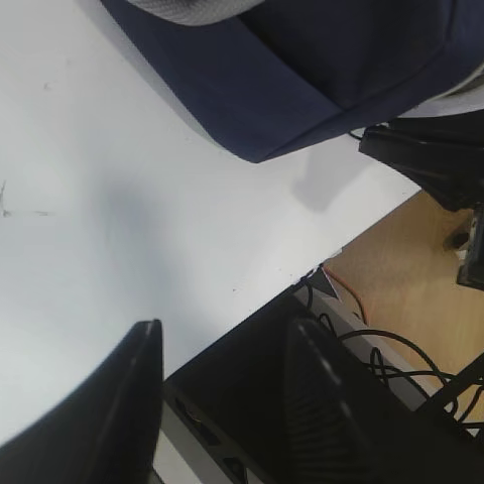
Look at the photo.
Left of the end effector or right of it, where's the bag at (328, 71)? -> right
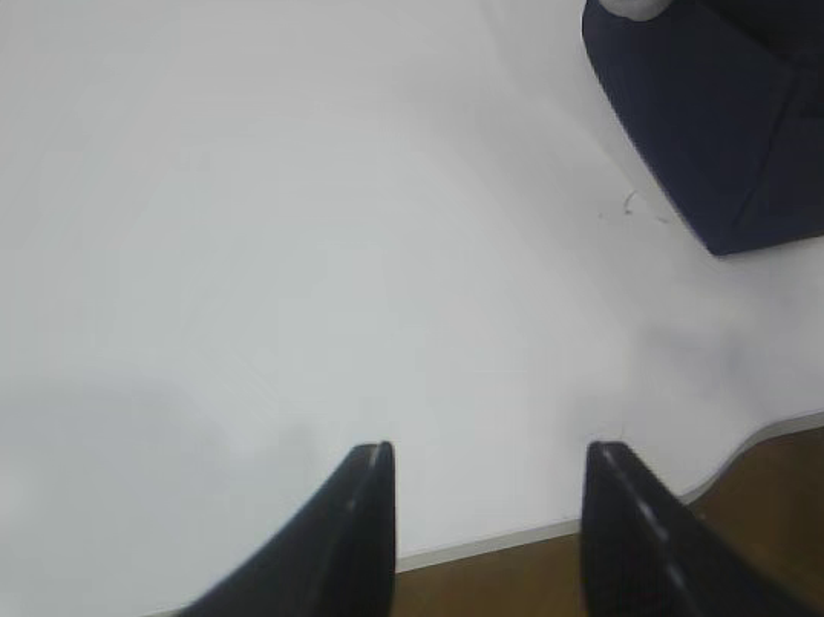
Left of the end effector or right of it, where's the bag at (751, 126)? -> right
